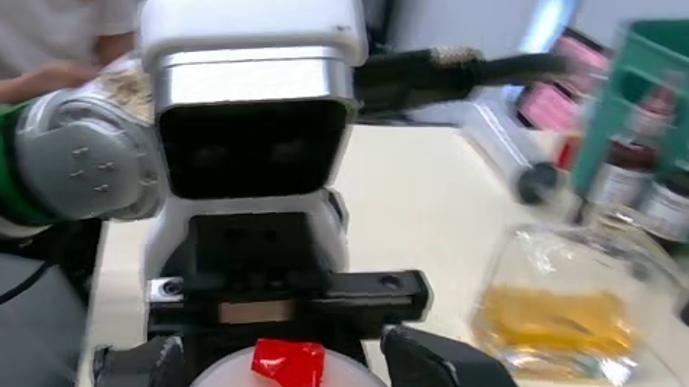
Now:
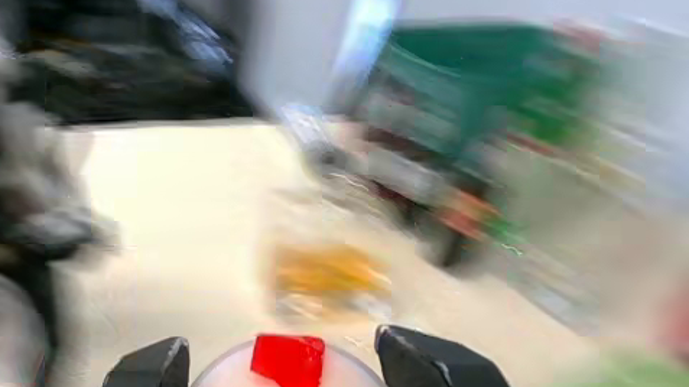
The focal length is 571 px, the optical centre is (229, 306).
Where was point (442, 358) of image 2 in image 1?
on the gripper
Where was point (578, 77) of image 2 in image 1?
out of view
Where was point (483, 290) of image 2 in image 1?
out of view
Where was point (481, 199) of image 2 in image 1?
out of view
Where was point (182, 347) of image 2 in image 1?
on the gripper
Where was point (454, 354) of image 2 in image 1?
on the gripper
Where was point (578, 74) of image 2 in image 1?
out of view
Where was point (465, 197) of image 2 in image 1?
out of view
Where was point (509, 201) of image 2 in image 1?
out of view
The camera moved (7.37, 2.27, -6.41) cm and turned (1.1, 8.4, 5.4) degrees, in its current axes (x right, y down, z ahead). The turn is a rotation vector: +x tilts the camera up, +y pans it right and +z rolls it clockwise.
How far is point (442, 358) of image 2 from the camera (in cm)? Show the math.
In image 1: it moves with the camera, so can't triangulate
Depth by eye ≈ 8.1 cm
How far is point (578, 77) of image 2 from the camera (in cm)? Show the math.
In image 1: out of view, so can't triangulate
Depth by eye ≈ 47.8 cm
